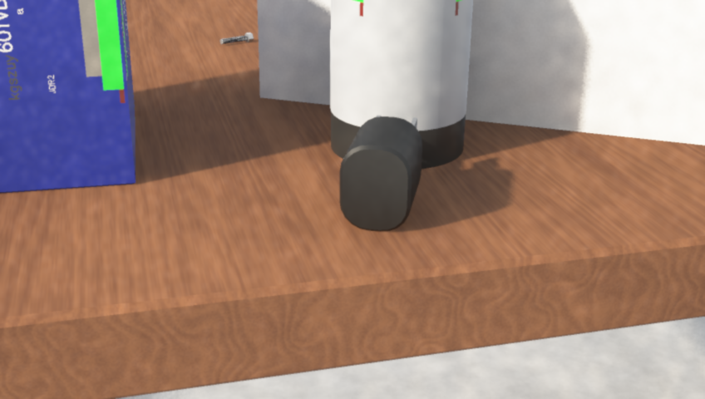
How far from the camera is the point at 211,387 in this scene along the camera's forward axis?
1.464 m

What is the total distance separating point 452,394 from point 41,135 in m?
1.215

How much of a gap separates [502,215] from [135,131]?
6.13 inches

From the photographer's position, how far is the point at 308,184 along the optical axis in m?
0.329

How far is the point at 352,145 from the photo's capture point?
292 mm

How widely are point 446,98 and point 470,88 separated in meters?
0.055

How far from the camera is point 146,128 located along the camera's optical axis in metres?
0.380

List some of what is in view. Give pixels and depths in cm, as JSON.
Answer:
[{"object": "charger", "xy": [381, 174], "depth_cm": 28.6}]

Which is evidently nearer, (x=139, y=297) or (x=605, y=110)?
(x=139, y=297)

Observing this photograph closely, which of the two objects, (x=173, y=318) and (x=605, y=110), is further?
(x=605, y=110)

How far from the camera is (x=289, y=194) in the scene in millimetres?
320

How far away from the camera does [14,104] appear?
12.08 inches

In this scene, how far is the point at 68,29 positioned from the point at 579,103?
0.198 metres

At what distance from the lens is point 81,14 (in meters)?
0.300

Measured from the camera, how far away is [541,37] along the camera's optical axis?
37.2 centimetres

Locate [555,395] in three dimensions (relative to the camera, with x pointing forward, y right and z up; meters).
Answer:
(1.456, 0.314, -0.303)

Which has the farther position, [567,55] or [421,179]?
[567,55]

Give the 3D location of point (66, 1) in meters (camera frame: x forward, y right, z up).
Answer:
(0.297, -0.090, 0.063)
